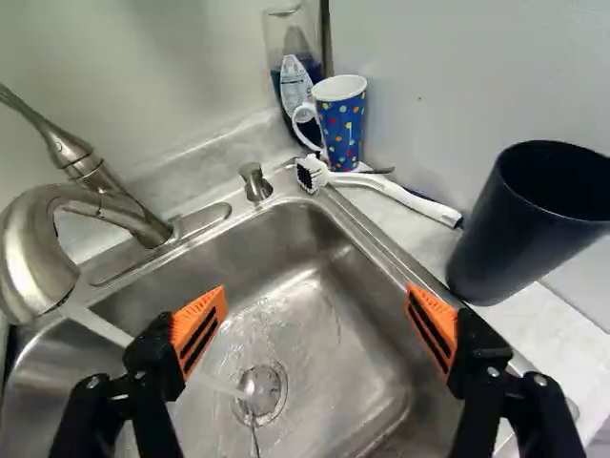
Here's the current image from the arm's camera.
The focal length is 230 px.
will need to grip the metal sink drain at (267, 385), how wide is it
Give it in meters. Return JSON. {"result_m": 0.095}
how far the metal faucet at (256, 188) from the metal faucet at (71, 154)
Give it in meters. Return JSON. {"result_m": 0.247}
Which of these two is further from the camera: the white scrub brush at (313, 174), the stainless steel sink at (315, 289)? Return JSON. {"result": "stainless steel sink"}
